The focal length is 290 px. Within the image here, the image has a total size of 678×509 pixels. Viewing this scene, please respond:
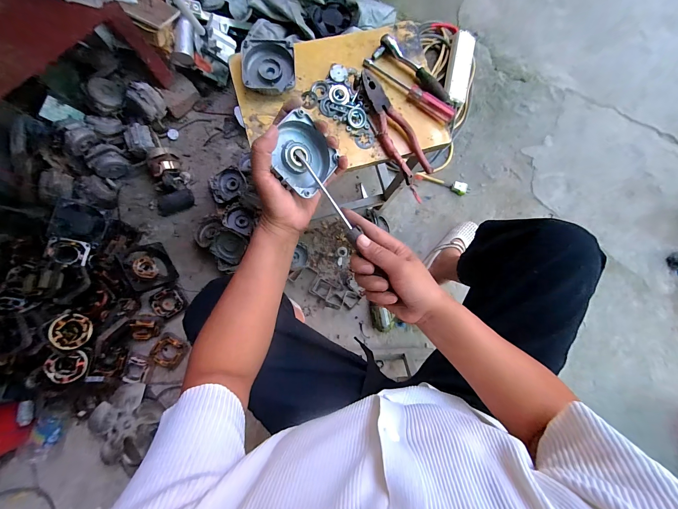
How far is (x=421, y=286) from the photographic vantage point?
0.33m

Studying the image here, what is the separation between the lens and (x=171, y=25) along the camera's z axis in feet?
2.56

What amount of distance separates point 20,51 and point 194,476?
18.82 inches

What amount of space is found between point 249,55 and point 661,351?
55.53 inches

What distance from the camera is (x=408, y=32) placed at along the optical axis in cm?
51.5

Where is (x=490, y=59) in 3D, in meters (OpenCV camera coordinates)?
(0.529, -0.680, 1.026)

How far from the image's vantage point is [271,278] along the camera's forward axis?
0.36 metres

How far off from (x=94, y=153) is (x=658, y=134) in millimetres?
1868

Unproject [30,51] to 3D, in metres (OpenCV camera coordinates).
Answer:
(-0.355, -0.233, 0.337)

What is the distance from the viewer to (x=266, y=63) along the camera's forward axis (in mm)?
474

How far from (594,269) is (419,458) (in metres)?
0.39

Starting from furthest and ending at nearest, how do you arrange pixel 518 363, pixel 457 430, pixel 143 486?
pixel 518 363 > pixel 457 430 > pixel 143 486

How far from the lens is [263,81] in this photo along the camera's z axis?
481 mm

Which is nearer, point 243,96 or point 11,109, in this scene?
point 243,96

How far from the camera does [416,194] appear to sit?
96.6cm

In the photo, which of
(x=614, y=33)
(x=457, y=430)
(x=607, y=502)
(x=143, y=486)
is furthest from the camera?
(x=614, y=33)

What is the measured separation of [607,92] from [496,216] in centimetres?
72.7

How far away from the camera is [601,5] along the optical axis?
1069 mm

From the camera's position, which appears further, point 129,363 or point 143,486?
point 129,363

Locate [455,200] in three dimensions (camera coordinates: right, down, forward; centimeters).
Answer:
(38.4, -17.9, 97.1)

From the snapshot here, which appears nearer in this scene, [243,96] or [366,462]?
[366,462]

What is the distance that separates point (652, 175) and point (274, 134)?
4.453ft

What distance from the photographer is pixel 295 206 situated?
351mm
